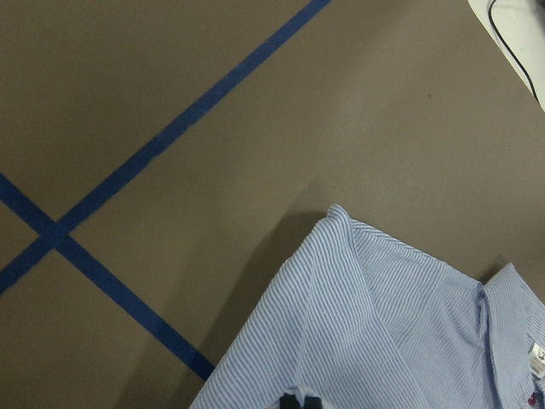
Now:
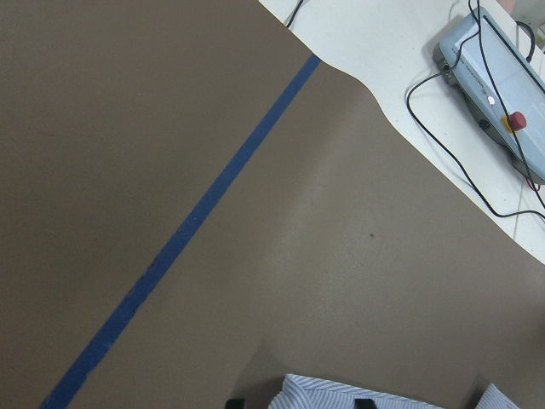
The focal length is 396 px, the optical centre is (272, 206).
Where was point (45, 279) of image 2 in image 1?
[163, 52]
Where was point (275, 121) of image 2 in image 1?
out of view
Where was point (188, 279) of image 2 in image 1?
[268, 84]
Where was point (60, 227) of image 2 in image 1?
[176, 16]
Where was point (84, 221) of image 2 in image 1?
[194, 16]
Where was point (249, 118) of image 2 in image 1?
out of view
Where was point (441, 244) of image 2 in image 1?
[493, 123]
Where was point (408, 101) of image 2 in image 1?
[490, 10]
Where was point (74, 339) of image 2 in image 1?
[180, 102]
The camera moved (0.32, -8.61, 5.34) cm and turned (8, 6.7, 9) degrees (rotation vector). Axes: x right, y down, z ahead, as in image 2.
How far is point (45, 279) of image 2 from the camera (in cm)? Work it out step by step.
Same point in image 1: (163, 52)
Lens distortion: small
Without the rotation = (163, 52) rotated by (-8, -6.7, -9) degrees = (98, 130)
Parallax in y = 130 - 279 = -149 px
Pixels from centre = 130 - 206 = -76 px
Depth = (focal length * move down - pixels from centre * move ahead) / parallax = (396 * (-8.61) - (-76) * 5.34) / (-149) = (-3409.56 - (-405.84)) / (-149) = -3003.72 / (-149) = 20.2 cm
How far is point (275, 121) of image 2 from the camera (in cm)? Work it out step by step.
Same point in image 1: out of view, so can't triangulate
Estimated depth: about 30.7 cm
